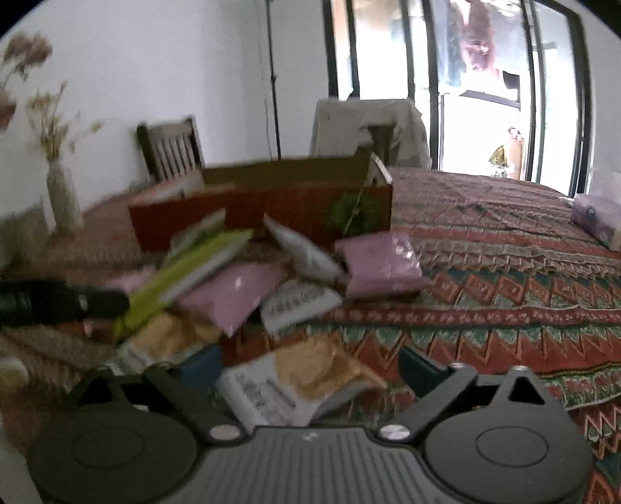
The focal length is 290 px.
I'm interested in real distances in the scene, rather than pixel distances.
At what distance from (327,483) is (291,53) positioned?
2180mm

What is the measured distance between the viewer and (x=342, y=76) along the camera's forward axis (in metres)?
1.680

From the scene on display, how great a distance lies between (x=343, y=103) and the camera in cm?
109.4

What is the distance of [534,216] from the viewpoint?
392 millimetres

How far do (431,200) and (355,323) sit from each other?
1.136ft

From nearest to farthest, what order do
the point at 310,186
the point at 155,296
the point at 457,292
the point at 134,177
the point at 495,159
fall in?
1. the point at 155,296
2. the point at 457,292
3. the point at 310,186
4. the point at 134,177
5. the point at 495,159

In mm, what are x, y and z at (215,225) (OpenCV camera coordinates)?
(-88, -51, 253)

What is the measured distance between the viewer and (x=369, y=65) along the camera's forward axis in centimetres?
163.0

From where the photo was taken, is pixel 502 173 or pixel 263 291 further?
pixel 502 173

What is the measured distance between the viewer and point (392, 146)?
3.675 ft

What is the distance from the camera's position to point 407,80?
1.631m

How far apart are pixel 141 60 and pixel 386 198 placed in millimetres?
1138

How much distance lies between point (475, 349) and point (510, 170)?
4087mm

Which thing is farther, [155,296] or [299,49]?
[299,49]

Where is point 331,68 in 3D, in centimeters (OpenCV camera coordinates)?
(14.1, -148.9, 162.1)

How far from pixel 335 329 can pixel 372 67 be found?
2.173 meters

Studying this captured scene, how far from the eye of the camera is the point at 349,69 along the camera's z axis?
162.2cm

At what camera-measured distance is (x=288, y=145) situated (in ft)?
6.087

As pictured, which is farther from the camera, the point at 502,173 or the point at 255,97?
the point at 502,173

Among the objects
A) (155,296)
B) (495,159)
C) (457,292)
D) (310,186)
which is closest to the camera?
(155,296)

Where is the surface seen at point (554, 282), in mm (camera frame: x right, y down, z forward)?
(257, 2, 226)

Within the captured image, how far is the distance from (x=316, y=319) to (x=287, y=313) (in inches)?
0.90

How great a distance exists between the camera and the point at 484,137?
9.435 feet
